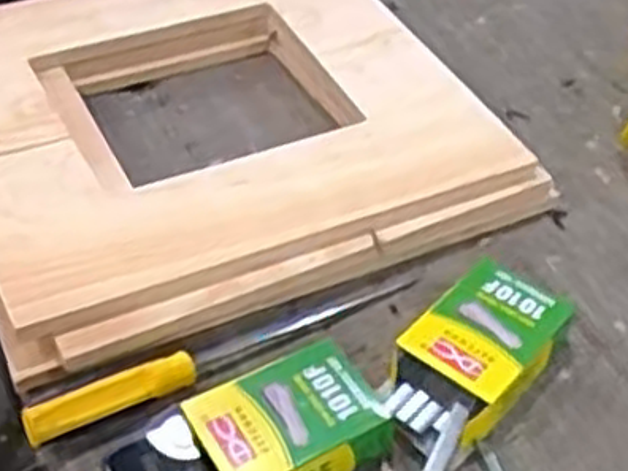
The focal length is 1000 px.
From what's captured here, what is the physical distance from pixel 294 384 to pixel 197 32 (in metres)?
0.43

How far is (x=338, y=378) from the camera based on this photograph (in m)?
0.64

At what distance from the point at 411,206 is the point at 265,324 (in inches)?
5.52

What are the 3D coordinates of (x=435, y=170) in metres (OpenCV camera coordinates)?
(0.093, -0.050, 0.775)

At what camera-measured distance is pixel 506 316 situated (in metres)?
0.68

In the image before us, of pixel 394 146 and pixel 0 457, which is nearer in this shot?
pixel 394 146

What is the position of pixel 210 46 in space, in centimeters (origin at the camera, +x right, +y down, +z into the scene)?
(-9.9, -17.9, 93.7)

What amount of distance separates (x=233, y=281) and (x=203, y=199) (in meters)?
0.08

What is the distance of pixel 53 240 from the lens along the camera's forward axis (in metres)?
0.70

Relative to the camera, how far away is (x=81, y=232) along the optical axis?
70.1 centimetres

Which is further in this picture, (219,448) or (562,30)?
(562,30)

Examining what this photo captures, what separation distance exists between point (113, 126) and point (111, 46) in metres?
0.08

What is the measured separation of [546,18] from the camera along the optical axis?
1044mm

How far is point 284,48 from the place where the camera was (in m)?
0.94

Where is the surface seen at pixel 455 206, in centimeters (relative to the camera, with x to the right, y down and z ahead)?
(10.7, -2.2, 76.8)

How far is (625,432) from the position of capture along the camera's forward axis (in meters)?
0.66

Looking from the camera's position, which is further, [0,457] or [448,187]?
[0,457]

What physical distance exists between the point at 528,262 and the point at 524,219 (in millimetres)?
42

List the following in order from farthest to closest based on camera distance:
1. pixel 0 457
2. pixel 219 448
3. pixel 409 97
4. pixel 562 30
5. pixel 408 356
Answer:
pixel 0 457, pixel 562 30, pixel 409 97, pixel 408 356, pixel 219 448

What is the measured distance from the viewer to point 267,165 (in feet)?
2.53

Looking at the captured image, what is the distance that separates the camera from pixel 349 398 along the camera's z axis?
2.078 feet

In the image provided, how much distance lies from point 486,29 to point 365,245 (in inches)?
15.37

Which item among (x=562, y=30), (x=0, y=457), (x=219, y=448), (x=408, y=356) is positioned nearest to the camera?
(x=219, y=448)
